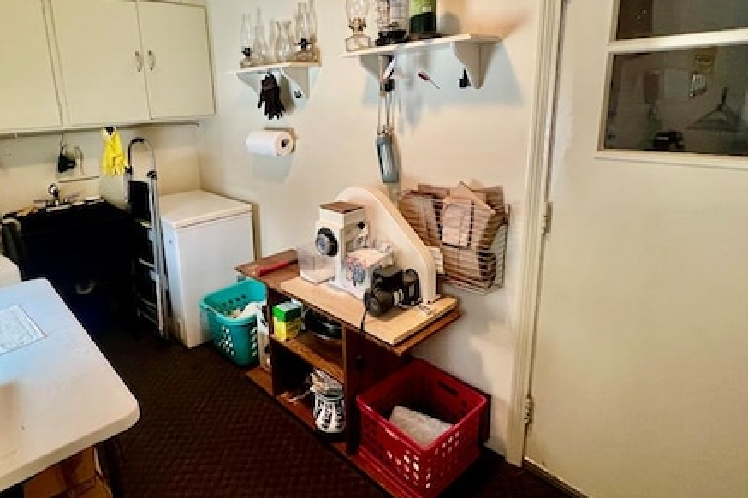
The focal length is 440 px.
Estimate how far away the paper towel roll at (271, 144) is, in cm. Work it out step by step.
Opposite edges: (245, 142), (296, 143)
True size ≈ 26.8 cm
Size in the image = sqrt((296 - 245)^2 + (143 - 142)^2) = 51 px
Depth = focal length * true size / size in the image = 440 * 26.8 / 51 = 231.2 cm
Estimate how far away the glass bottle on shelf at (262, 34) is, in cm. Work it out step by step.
Opposite edges: (260, 9), (262, 65)
True size ≈ 29.8 cm
Size in the image = sqrt((262 - 260)^2 + (65 - 9)^2) = 56 px
Depth = focal length * true size / size in the image = 440 * 29.8 / 56 = 234.1 cm
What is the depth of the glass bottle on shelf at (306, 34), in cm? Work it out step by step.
Opposite edges: (305, 1), (308, 61)
True size ≈ 28.6 cm
Size in the image = sqrt((308 - 305)^2 + (61 - 1)^2) = 60 px
Depth = focal length * true size / size in the image = 440 * 28.6 / 60 = 209.7 cm
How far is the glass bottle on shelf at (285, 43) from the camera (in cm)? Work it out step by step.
Opposite edges: (285, 19), (285, 61)
True size ≈ 21.0 cm
Size in the image = 61 - 19 = 42 px
Depth = focal length * true size / size in the image = 440 * 21.0 / 42 = 220.0 cm
